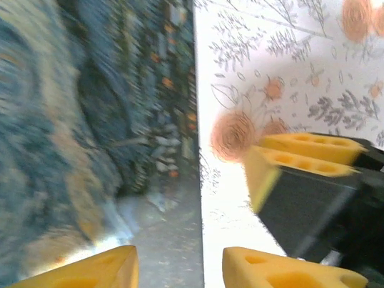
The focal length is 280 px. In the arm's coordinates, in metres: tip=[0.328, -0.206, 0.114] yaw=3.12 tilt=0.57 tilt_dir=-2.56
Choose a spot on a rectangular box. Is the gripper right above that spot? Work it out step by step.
Rectangular box: pixel (42, 126)
Spot straight below the gripper: (120, 190)
Gap right in the image ≈ -0.042 m
Gap up in the image ≈ 0.042 m
Image right, in the arm's axes = (cos(yaw), sin(yaw)) = (cos(3.12), sin(3.12)) = (-1.000, 0.022)
Image up, in the arm's axes = (-sin(yaw), cos(yaw)) = (-0.022, -1.000)
Move = gap right × image right + gap up × image up = -0.042 × (-1.000, 0.022) + 0.042 × (-0.022, -1.000) = (0.041, -0.043) m
Target = tip + move = (0.328, -0.206) + (0.041, -0.043) = (0.369, -0.249) m
Length of the move = √(0.041² + (-0.043)²) = 0.059 m
Lined up (within 0.02 m)? 0.059 ≥ 0.02, so no
